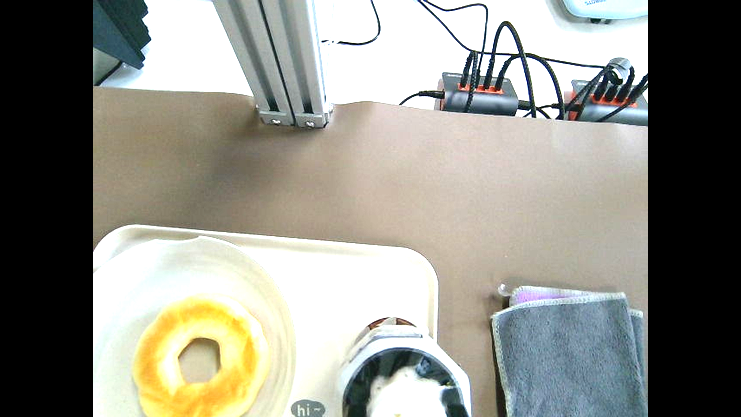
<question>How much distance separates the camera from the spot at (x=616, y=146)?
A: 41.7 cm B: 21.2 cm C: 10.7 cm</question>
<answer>A</answer>
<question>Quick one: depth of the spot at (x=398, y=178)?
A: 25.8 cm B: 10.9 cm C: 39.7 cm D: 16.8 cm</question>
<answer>C</answer>
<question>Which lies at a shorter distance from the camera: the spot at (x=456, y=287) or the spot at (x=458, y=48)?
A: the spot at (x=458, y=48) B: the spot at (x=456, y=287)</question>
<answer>B</answer>
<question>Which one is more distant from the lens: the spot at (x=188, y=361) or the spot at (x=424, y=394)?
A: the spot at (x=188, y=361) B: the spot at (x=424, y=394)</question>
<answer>A</answer>
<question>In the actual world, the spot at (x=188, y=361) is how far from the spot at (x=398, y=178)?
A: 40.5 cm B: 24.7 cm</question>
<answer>B</answer>
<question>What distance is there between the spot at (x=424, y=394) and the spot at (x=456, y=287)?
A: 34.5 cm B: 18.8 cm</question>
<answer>B</answer>
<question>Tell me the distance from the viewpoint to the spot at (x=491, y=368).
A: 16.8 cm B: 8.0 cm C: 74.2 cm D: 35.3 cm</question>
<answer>D</answer>
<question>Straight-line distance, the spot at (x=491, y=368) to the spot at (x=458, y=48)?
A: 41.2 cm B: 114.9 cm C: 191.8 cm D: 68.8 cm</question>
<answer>A</answer>
